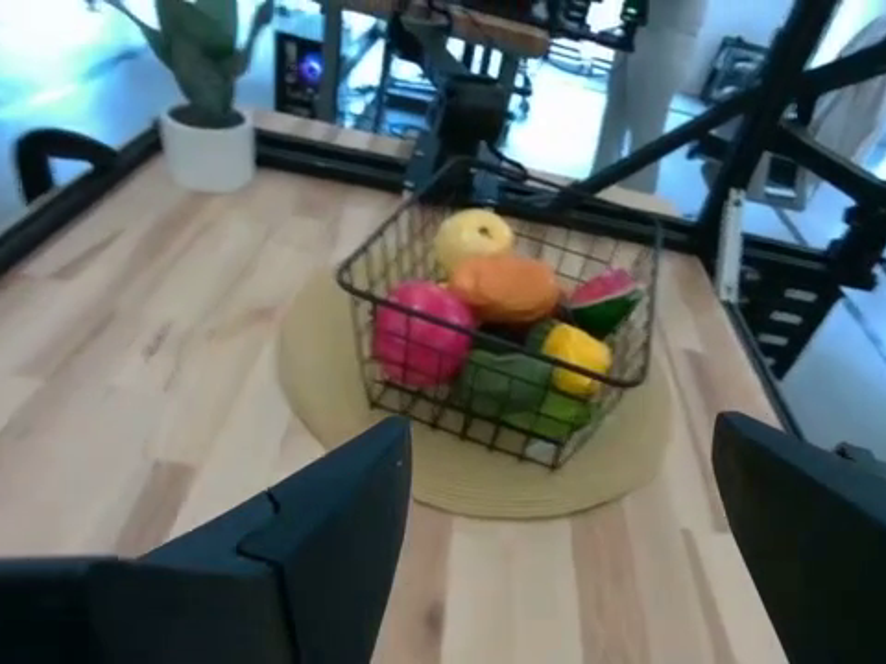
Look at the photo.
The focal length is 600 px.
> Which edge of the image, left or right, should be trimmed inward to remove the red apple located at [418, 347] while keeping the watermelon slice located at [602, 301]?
Left
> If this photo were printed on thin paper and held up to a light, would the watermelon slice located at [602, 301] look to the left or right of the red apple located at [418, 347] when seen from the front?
Right
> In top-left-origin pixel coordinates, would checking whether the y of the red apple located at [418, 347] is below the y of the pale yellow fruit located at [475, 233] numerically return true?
No
